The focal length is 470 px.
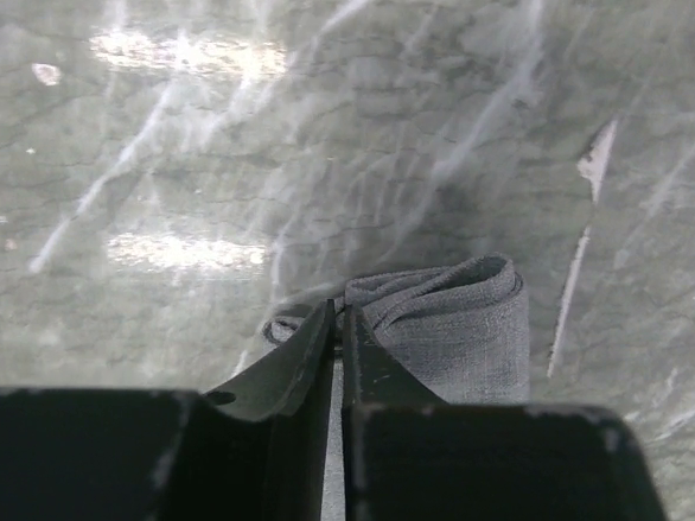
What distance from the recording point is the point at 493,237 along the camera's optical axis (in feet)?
0.535

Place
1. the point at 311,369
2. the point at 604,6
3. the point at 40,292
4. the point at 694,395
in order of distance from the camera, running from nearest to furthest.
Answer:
the point at 311,369 < the point at 604,6 < the point at 40,292 < the point at 694,395

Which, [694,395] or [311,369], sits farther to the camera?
[694,395]

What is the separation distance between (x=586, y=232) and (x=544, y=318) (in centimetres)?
3.6

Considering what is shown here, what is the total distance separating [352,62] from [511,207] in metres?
0.072

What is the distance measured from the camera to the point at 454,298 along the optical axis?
0.157m

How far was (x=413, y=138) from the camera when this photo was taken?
0.150m

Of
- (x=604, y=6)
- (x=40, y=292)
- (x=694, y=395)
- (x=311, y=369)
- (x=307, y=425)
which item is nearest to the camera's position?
(x=307, y=425)

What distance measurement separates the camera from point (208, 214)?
15.7 cm

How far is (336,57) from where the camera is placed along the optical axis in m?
0.141

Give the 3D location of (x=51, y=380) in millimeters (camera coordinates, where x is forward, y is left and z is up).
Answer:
(178, 113, -46)

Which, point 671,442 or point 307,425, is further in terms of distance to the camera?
point 671,442

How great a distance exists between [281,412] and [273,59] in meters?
0.112

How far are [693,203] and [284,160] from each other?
145 millimetres

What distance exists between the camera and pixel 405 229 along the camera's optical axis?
161 mm

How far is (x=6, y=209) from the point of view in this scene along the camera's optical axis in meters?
0.154

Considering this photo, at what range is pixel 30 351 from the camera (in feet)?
0.568

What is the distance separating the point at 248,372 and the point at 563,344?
0.138 metres

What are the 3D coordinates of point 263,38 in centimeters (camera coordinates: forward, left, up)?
(13.8, 2.5, 6.6)

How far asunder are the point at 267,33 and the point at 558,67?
0.091m

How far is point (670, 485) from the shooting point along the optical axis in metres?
0.209

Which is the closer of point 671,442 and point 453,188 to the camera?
point 453,188

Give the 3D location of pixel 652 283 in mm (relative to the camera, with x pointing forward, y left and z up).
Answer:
(172, -116, -9)
